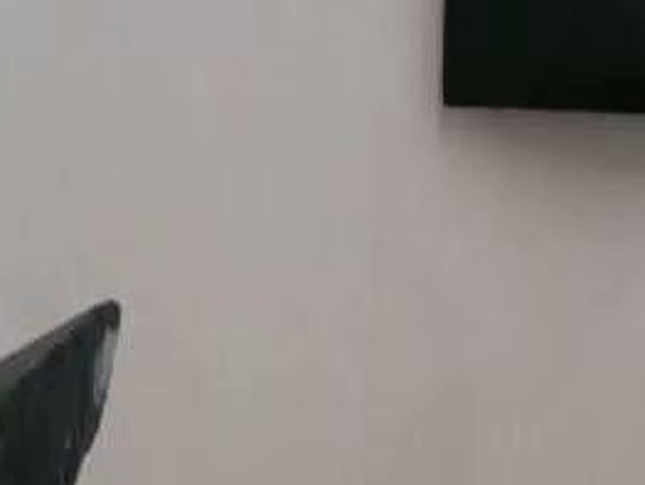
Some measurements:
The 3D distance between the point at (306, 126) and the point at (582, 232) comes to 25.7 cm.
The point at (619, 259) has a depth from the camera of 71.5 cm.
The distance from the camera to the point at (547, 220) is 69.8 cm.
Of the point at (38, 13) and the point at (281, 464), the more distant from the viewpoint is the point at (281, 464).
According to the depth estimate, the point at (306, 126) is 65.5 cm from the camera.
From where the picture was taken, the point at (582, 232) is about 70.4 cm away.
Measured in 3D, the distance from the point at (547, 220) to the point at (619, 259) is 7.8 cm.
